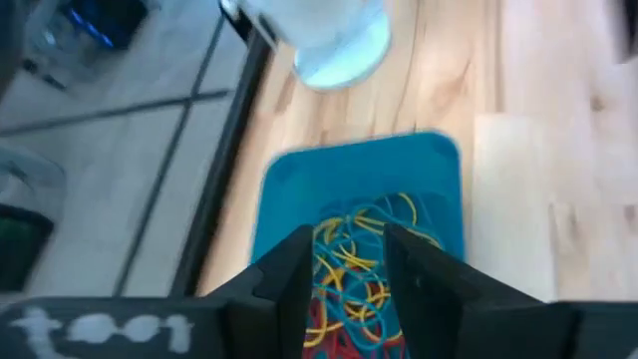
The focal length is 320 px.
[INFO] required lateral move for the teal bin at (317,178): left
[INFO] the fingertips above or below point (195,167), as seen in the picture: below
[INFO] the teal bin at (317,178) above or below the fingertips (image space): above
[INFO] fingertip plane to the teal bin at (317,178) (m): 0.13
